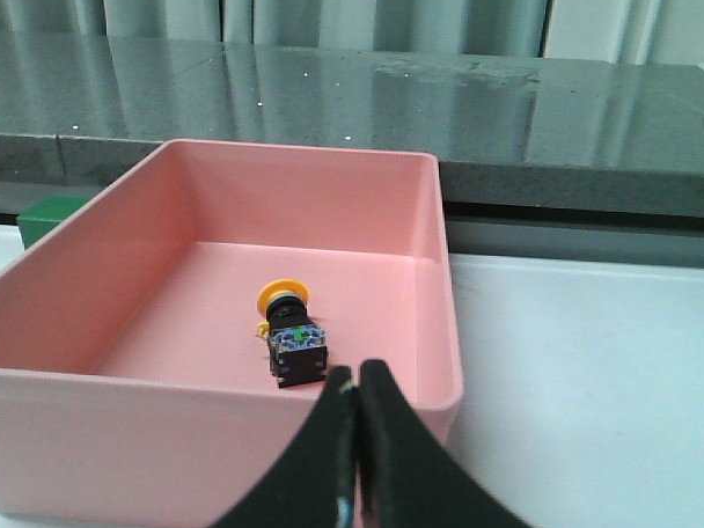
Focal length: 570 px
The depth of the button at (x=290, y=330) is 36.5 cm.
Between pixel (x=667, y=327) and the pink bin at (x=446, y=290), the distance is 26.1 cm.
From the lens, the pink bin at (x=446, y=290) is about 29.0 cm away.
